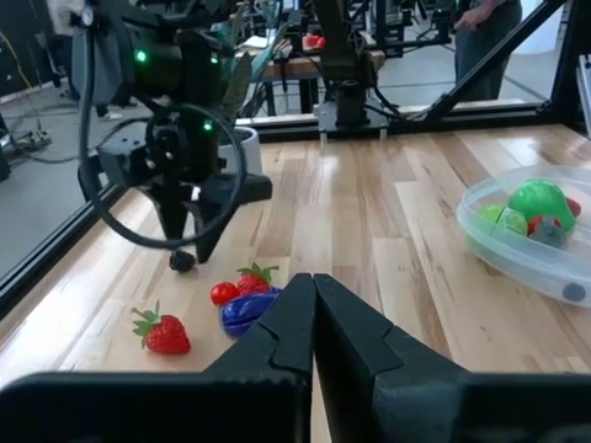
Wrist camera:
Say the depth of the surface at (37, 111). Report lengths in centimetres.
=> 442.2 centimetres
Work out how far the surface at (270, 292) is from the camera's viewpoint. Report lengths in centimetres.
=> 35.3 centimetres
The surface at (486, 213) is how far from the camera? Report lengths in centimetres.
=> 39.2 centimetres
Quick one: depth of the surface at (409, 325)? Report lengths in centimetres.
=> 32.1 centimetres
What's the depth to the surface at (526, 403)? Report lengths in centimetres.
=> 3.6 centimetres
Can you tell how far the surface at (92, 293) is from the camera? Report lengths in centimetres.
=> 38.4 centimetres
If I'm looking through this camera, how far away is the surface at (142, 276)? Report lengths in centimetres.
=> 40.0 centimetres
